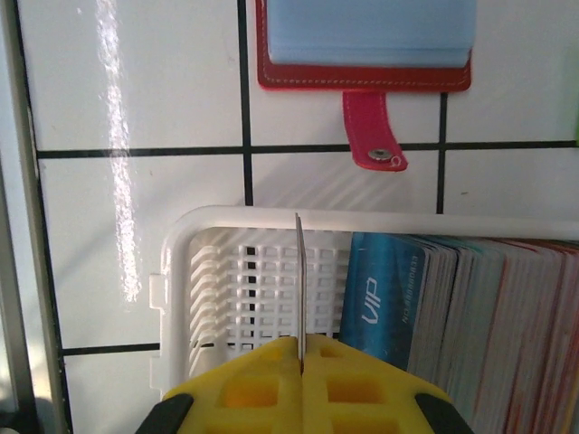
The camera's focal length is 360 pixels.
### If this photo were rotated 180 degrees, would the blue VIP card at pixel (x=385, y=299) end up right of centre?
No.

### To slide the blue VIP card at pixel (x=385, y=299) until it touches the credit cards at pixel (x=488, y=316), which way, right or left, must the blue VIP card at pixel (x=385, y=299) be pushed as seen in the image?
Right.

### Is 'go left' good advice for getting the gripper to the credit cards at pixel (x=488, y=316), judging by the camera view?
No.

